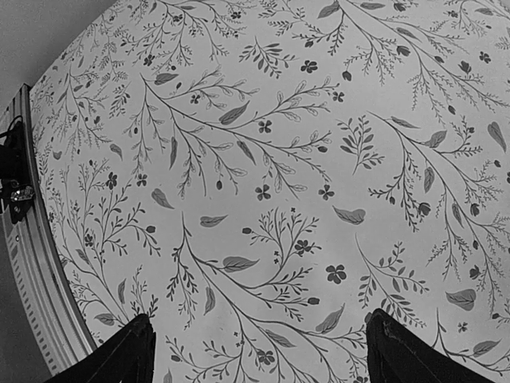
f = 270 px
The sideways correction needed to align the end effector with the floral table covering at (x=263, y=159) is 0.006 m right.
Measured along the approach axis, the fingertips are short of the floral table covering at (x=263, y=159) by 0.170 m.
